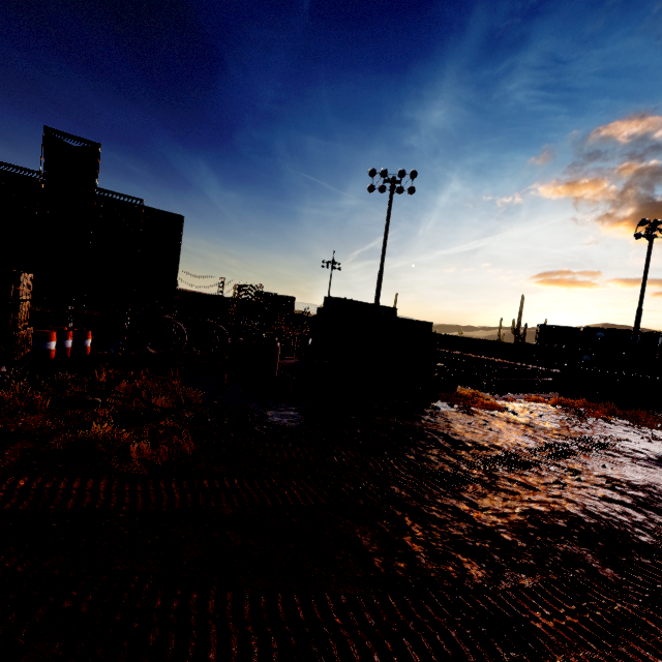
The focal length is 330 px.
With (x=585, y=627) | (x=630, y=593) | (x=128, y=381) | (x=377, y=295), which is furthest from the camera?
(x=377, y=295)

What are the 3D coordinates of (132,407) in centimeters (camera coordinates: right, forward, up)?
(-437, 730, -168)

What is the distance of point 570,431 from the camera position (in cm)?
998

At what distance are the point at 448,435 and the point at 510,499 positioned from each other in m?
2.37

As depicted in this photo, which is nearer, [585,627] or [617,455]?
[585,627]

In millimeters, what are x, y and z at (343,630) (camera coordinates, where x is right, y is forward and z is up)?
(104, 2674, -2419)

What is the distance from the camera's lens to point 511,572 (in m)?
3.64

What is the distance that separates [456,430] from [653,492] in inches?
144

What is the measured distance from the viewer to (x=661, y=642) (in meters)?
3.06

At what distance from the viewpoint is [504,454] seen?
7.14m

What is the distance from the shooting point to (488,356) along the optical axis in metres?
42.9

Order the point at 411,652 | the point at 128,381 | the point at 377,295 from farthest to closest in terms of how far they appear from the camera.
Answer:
the point at 377,295
the point at 128,381
the point at 411,652

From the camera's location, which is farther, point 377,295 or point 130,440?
point 377,295

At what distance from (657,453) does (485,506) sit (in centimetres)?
732

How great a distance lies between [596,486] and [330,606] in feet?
18.2

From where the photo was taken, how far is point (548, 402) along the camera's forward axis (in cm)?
1414

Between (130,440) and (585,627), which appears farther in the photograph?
(130,440)

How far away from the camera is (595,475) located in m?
6.38

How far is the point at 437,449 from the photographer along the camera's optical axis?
23.1 feet

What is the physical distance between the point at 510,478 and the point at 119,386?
362 inches

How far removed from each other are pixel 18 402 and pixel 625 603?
31.5 ft

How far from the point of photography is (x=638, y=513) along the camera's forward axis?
507 centimetres

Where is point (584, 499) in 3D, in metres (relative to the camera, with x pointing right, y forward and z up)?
(4.06, 5.29, -2.69)
